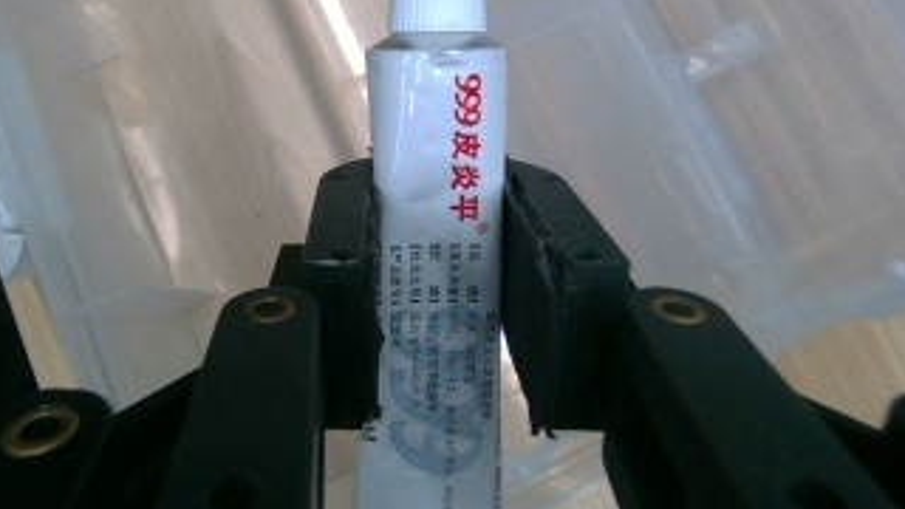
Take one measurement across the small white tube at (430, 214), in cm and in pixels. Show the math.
True span ≈ 1.8 cm
Edge pixels: (384, 214), (500, 216)
Span in the image = √((500 − 384)² + (216 − 214)²) = 116 px
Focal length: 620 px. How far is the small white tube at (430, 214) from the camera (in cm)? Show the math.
Depth = focal length × true span ÷ span in the image = 620 × 1.8 ÷ 116 = 9.6 cm
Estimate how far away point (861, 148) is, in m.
0.29
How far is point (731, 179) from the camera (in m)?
0.28
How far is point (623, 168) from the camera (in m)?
0.28
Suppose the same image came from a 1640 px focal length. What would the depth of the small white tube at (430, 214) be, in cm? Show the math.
Depth = focal length × true span ÷ span in the image = 1640 × 1.8 ÷ 116 = 25.4 cm
